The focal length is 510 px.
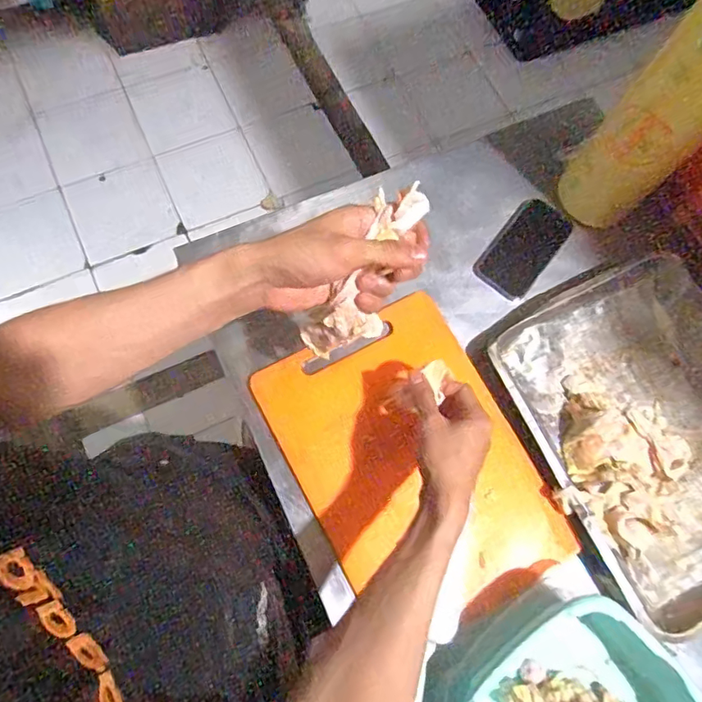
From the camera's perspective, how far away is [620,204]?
656 millimetres

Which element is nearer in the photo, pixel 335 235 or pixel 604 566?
pixel 335 235

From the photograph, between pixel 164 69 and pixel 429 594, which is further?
pixel 164 69

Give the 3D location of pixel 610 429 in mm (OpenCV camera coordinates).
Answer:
(295, 89, 580)

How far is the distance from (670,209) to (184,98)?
1485 millimetres

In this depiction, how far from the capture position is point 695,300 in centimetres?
64.5

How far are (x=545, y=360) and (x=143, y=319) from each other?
0.470m

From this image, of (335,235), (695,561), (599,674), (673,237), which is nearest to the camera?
(335,235)

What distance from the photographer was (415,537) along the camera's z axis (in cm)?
41.9

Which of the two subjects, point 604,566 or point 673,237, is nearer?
point 604,566

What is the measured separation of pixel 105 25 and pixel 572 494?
1.773m

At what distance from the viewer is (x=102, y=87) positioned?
159.4 cm

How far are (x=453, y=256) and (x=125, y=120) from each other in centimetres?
140.9

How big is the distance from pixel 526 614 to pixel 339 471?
0.244 metres

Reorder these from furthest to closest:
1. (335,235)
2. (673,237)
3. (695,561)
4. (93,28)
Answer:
(93,28), (673,237), (695,561), (335,235)

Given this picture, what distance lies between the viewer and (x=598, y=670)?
0.519 m

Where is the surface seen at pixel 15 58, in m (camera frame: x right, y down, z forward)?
(-0.979, -0.854, 1.490)

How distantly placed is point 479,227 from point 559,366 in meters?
0.212

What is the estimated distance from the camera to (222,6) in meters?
1.573

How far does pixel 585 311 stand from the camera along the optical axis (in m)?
0.648

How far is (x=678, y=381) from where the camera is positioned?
0.638 m

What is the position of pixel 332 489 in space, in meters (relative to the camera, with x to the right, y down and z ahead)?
(-0.021, 0.157, 0.579)

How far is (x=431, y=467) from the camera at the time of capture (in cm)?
44.5
